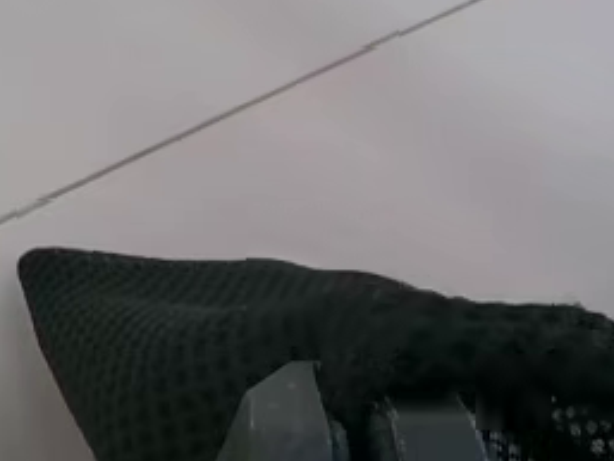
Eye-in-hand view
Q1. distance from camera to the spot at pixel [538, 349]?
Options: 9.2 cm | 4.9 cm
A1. 9.2 cm

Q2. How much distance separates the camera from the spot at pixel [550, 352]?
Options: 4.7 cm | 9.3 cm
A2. 9.3 cm

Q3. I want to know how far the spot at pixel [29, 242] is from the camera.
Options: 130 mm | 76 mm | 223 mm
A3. 223 mm

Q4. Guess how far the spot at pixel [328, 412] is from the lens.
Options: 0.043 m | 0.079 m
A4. 0.079 m

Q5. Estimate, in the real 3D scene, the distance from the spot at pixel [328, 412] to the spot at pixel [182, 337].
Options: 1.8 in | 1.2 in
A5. 1.8 in

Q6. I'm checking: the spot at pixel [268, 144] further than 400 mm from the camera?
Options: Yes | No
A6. No

